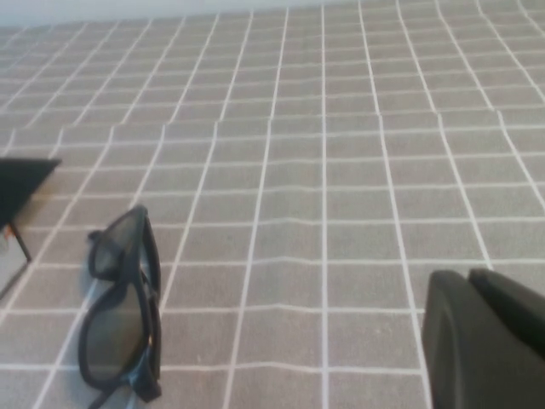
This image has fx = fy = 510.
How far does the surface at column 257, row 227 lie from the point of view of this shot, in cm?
36.0
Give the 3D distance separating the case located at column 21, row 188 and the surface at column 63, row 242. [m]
0.047
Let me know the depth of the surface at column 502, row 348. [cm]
8.0
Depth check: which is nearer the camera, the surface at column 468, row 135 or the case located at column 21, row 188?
case located at column 21, row 188
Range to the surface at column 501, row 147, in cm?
41.6
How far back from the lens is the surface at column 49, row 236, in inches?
14.6
